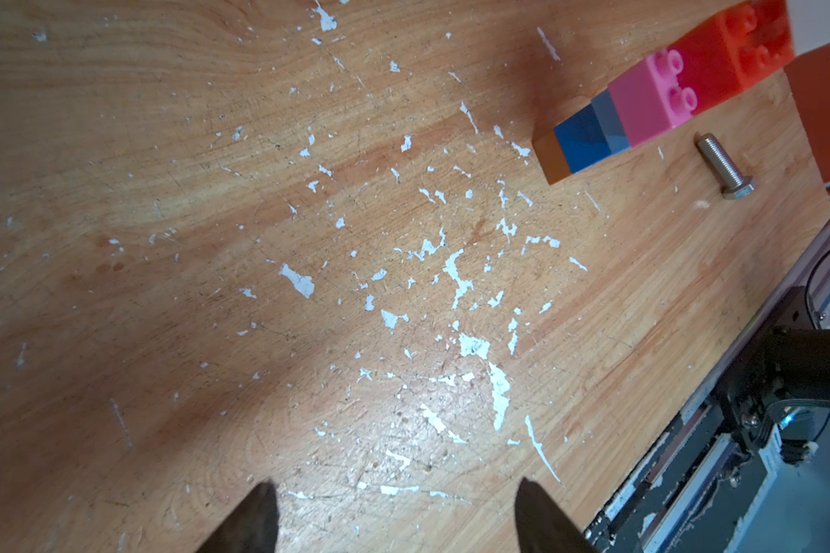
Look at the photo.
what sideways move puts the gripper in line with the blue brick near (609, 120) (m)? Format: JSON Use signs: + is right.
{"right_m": 0.115}

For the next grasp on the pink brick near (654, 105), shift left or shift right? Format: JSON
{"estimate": "right"}

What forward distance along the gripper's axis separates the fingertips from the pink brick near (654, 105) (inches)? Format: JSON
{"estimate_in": 4.6}

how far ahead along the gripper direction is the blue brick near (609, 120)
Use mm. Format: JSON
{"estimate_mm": 142}

